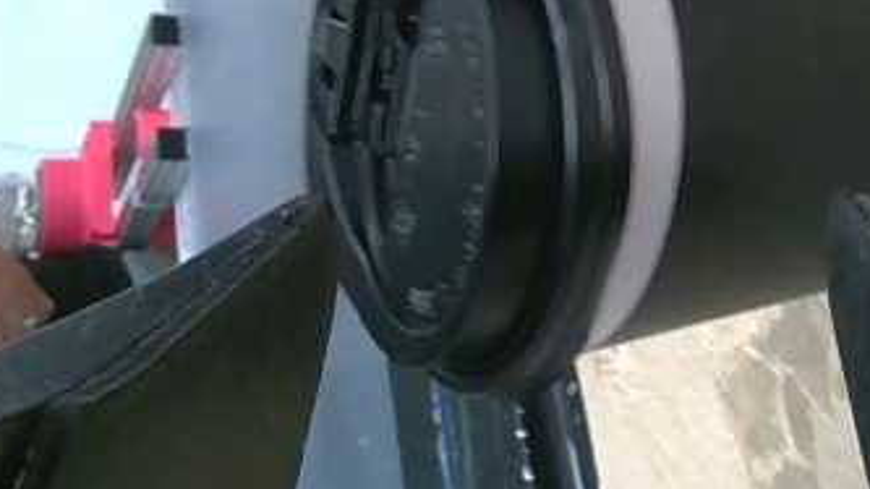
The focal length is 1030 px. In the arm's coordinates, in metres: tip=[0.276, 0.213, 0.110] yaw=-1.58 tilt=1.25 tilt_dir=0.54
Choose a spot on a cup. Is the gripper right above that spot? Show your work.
Cup: pixel (594, 111)
Going straight down, the gripper lands at: (578, 218)
Error right in the picture ≈ 0.013 m
Error up in the picture ≈ 0.015 m
Picture right, in the arm's axes = (cos(yaw), sin(yaw)) = (cos(-1.58), sin(-1.58)) = (-0.009, -1.000)
Picture up, in the arm's axes = (-sin(yaw), cos(yaw)) = (1.000, -0.009)
Move = error right × picture right + error up × picture up = 0.013 × (-0.009, -1.000) + 0.015 × (1.000, -0.009) = (0.015, -0.013) m
New position = tip + move = (0.276, 0.213) + (0.015, -0.013) = (0.291, 0.200) m
Length of the move = √(0.015² + (-0.013)²) = 0.01985 m
Lined up (within 0.02 m)? 0.01985 < 0.02, so yes
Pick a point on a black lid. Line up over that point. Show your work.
Black lid: pixel (466, 118)
Going straight down, the gripper lands at: (578, 218)
Error right in the picture ≈ -0.003 m
Error up in the picture ≈ 0.014 m
Picture right, in the arm's axes = (cos(yaw), sin(yaw)) = (cos(-1.58), sin(-1.58)) = (-0.009, -1.000)
Picture up, in the arm's axes = (-sin(yaw), cos(yaw)) = (1.000, -0.009)
Move = error right × picture right + error up × picture up = -0.003 × (-0.009, -1.000) + 0.014 × (1.000, -0.009) = (0.014, 0.003) m
New position = tip + move = (0.276, 0.213) + (0.014, 0.003) = (0.290, 0.216) m
Length of the move = √(0.014² + 0.003²) = 0.014 m
Lined up before the move (within 0.02 m)? 0.014 < 0.02, so yes
